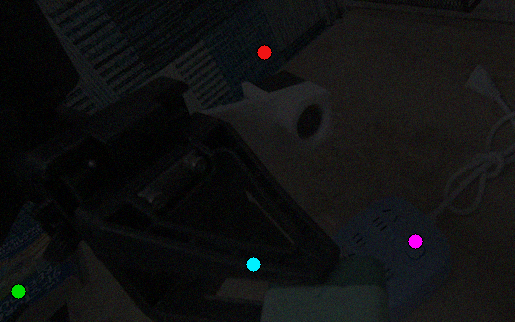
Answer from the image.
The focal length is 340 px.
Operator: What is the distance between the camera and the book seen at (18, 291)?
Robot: 0.540 m, roughly.
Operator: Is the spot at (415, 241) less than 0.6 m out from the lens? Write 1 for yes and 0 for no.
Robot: 1
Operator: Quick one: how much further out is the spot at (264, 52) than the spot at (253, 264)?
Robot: Looks like 0.649 m.
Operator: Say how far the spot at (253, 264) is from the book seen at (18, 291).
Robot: The distance is about 0.550 m.
